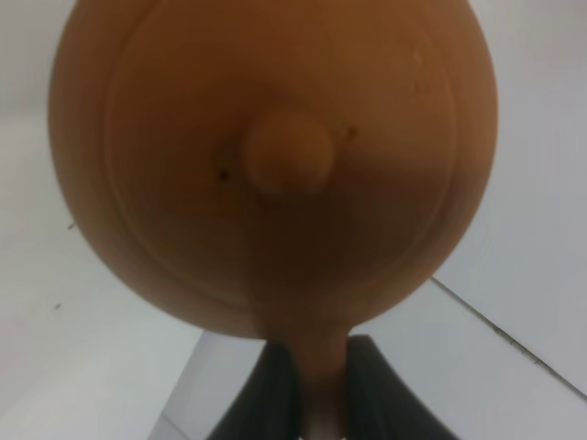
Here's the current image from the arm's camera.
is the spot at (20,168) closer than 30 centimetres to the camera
yes
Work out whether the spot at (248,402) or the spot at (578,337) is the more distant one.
the spot at (578,337)
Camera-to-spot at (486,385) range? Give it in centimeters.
49.9 centimetres
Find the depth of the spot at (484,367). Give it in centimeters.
49.4 centimetres
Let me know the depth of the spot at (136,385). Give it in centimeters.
43.1 centimetres
